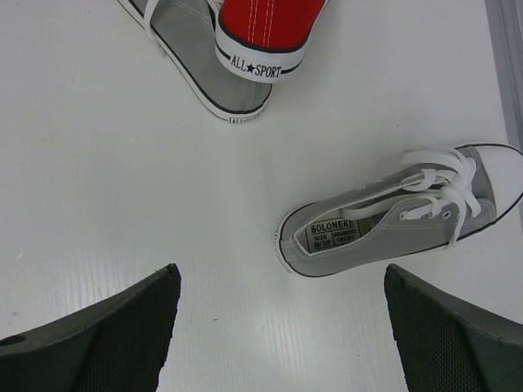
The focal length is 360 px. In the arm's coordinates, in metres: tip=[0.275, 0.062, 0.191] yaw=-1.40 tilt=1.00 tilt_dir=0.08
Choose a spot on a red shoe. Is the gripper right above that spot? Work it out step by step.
Red shoe: at (262, 34)
Where the gripper would land: (256, 270)
Offset right in the image ≈ -0.002 m
Offset up in the image ≈ 0.147 m
Image right, in the arm's axes = (cos(yaw), sin(yaw)) = (cos(-1.40), sin(-1.40)) = (0.170, -0.985)
Image up, in the arm's axes = (-sin(yaw), cos(yaw)) = (0.985, 0.170)
Move = offset right × image right + offset up × image up = -0.002 × (0.170, -0.985) + 0.147 × (0.985, 0.170) = (0.144, 0.027) m
New position = tip + move = (0.275, 0.062) + (0.144, 0.027) = (0.419, 0.089) m
Distance to move = √(0.144² + 0.027²) = 0.147 m
Lined up (within 0.02 m)? 0.147 ≥ 0.02, so no
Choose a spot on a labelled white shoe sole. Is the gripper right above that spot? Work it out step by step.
Labelled white shoe sole: at (262, 64)
Where the gripper would land: (256, 270)
Offset right in the image ≈ -0.001 m
Offset up in the image ≈ 0.136 m
Image right, in the arm's axes = (cos(yaw), sin(yaw)) = (cos(-1.40), sin(-1.40)) = (0.170, -0.985)
Image up, in the arm's axes = (-sin(yaw), cos(yaw)) = (0.985, 0.170)
Move = offset right × image right + offset up × image up = -0.001 × (0.170, -0.985) + 0.136 × (0.985, 0.170) = (0.134, 0.024) m
New position = tip + move = (0.275, 0.062) + (0.134, 0.024) = (0.409, 0.086) m
Distance to move = √(0.134² + 0.024²) = 0.136 m
Lined up (within 0.02 m)? 0.136 ≥ 0.02, so no
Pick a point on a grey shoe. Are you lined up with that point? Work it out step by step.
Grey shoe: at (180, 25)
Where the gripper would land: (256, 270)
Offset right in the image ≈ -0.065 m
Offset up in the image ≈ 0.204 m
Image right, in the arm's axes = (cos(yaw), sin(yaw)) = (cos(-1.40), sin(-1.40)) = (0.170, -0.985)
Image up, in the arm's axes = (-sin(yaw), cos(yaw)) = (0.985, 0.170)
Move = offset right × image right + offset up × image up = -0.065 × (0.170, -0.985) + 0.204 × (0.985, 0.170) = (0.190, 0.099) m
New position = tip + move = (0.275, 0.062) + (0.190, 0.099) = (0.465, 0.161) m
Distance to move = √(0.190² + 0.099²) = 0.214 m
Lined up (within 0.02 m)? 0.214 ≥ 0.02, so no
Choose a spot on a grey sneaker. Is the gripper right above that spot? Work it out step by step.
Grey sneaker: at (450, 193)
Where the gripper would land: (256, 270)
Offset right in the image ≈ 0.147 m
Offset up in the image ≈ 0.058 m
Image right, in the arm's axes = (cos(yaw), sin(yaw)) = (cos(-1.40), sin(-1.40)) = (0.170, -0.985)
Image up, in the arm's axes = (-sin(yaw), cos(yaw)) = (0.985, 0.170)
Move = offset right × image right + offset up × image up = 0.147 × (0.170, -0.985) + 0.058 × (0.985, 0.170) = (0.082, -0.135) m
New position = tip + move = (0.275, 0.062) + (0.082, -0.135) = (0.357, -0.073) m
Distance to move = √(0.082² + (-0.135)²) = 0.158 m
Lined up (within 0.02 m)? 0.158 ≥ 0.02, so no
